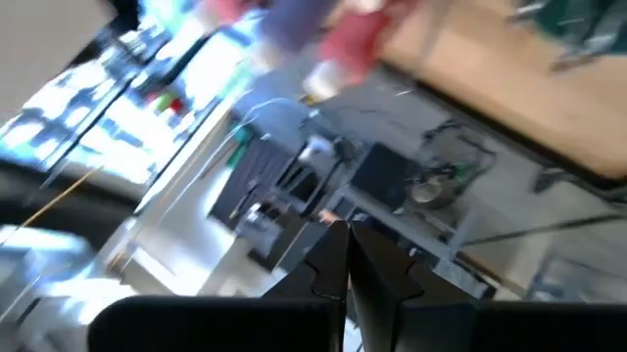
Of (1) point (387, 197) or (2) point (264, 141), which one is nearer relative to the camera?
(1) point (387, 197)

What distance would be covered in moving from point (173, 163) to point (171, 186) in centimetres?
32.2

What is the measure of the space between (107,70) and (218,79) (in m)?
1.209

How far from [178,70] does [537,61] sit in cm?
280.9

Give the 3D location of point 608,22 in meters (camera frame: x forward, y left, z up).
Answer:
(0.147, -0.136, 0.073)

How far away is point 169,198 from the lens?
14.520ft

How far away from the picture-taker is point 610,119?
1.066ft

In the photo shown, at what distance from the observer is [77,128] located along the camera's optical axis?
3171mm

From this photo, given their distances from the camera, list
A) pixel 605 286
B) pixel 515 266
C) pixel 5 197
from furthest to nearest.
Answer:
pixel 515 266
pixel 5 197
pixel 605 286

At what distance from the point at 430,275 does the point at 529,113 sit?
40.9 cm

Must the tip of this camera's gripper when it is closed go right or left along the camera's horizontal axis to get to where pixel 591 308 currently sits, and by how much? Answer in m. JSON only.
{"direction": "right", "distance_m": 0.020}

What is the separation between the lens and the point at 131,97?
3350mm

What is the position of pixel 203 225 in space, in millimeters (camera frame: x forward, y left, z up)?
(4235, 1514, -619)

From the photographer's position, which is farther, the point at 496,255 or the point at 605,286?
the point at 496,255

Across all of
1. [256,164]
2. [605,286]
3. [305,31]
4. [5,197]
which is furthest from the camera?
[256,164]

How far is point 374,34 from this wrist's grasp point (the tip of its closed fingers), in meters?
0.211

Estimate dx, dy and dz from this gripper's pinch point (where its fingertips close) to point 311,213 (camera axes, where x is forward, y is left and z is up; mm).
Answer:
(3357, 70, -357)

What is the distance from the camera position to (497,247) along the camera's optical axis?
3.351 m

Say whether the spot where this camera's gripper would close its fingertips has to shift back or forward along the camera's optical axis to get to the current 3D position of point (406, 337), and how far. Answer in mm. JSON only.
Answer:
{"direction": "back", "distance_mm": 55}

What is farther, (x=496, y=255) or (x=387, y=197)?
(x=496, y=255)

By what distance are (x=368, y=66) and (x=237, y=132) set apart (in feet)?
14.781

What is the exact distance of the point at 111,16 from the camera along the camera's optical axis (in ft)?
1.579

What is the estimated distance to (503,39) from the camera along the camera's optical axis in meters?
0.322

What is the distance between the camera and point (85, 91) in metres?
3.058

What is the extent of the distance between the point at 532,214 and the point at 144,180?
428.8 cm

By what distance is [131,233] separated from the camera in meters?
4.282

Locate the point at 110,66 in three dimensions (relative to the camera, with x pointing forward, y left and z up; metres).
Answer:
(3.098, 2.035, 1.119)
